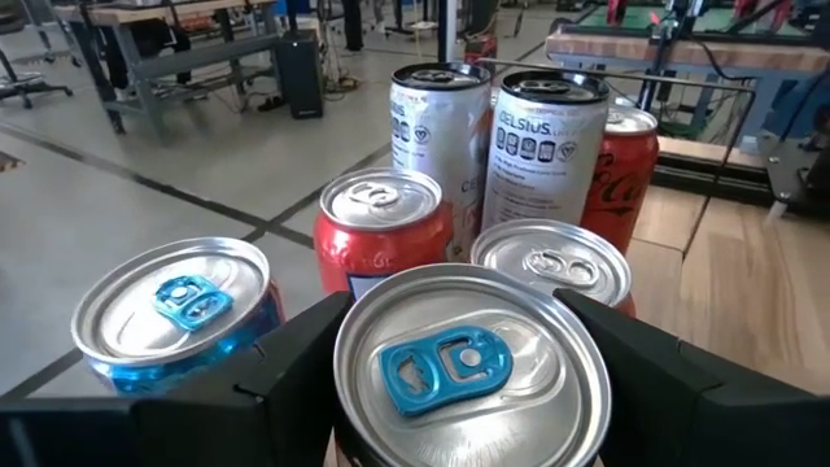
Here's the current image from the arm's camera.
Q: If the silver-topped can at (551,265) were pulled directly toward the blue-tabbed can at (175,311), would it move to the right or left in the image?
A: left
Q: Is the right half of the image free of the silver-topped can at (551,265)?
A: no
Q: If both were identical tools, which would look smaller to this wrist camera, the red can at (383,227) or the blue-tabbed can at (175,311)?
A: the red can
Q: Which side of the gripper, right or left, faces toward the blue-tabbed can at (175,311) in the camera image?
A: left
